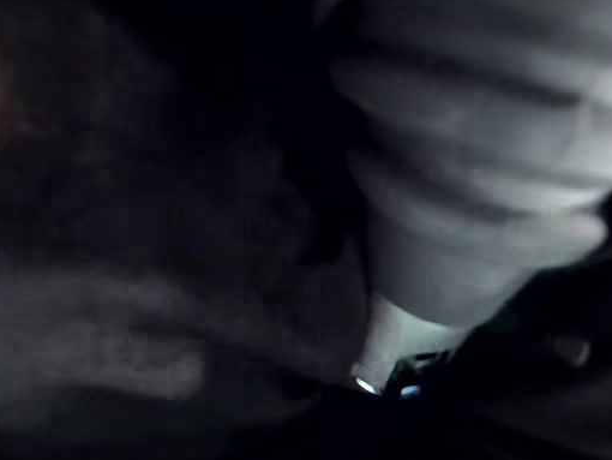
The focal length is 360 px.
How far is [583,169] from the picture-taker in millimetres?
71

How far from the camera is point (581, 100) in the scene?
72mm

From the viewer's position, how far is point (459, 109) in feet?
0.251

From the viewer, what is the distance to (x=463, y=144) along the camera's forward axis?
7.5cm

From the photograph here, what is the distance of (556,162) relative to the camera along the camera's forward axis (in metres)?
0.070

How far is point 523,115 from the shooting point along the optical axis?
7.2cm
